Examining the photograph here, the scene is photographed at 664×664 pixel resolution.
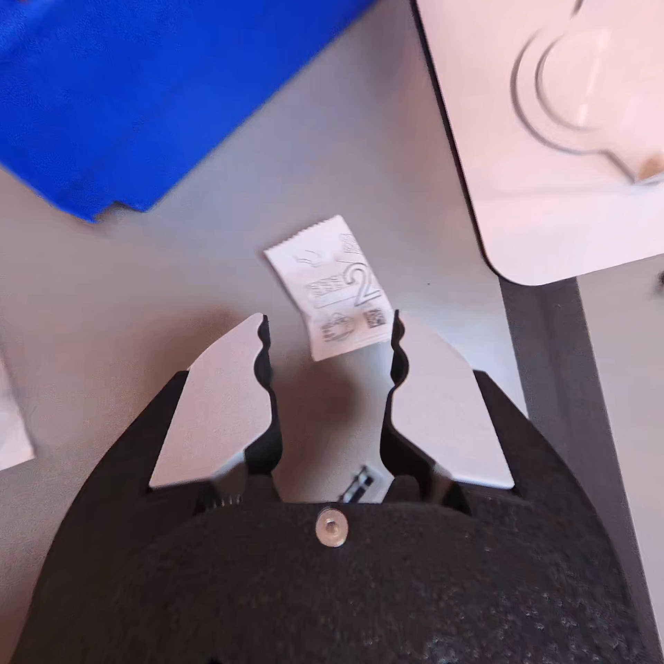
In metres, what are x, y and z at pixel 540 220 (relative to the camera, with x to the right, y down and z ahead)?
(0.131, -0.070, 0.175)

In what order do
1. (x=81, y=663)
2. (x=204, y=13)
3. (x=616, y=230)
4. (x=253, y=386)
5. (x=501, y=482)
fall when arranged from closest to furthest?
(x=81, y=663) → (x=501, y=482) → (x=253, y=386) → (x=204, y=13) → (x=616, y=230)

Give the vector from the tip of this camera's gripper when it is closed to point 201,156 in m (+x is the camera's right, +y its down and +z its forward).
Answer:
(-0.083, -0.104, 0.034)

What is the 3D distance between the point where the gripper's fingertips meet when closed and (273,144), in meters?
0.128

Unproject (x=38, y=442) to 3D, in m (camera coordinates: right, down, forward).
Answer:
(-0.193, 0.073, 0.183)

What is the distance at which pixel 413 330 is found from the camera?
11.1 cm

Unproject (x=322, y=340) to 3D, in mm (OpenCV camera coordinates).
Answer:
(-6, 6, 176)

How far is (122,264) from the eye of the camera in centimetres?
18.4

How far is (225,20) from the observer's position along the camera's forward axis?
4.96 inches

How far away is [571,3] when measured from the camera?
17.7 cm

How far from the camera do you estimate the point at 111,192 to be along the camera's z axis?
0.501ft

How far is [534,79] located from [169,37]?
0.204m

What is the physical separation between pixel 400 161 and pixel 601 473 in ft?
0.768

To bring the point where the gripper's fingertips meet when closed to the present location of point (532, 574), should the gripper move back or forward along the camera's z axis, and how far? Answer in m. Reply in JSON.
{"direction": "back", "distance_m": 0.100}

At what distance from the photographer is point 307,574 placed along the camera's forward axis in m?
0.044

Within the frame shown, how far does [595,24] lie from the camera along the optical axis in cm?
17.1

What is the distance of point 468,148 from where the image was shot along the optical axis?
6.96 inches

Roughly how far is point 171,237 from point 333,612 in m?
0.206

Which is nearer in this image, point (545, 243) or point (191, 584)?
point (191, 584)

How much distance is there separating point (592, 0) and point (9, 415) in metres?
0.458

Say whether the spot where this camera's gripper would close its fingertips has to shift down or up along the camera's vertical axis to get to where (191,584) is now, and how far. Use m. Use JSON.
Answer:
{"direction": "down", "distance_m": 0.047}

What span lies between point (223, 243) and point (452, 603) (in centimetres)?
19.5

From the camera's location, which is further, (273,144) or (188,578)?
(273,144)

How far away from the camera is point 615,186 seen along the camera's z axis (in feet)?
0.570

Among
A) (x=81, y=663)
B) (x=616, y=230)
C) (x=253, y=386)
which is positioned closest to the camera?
(x=81, y=663)

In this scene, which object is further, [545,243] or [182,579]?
[545,243]

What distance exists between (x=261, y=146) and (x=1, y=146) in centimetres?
12.4
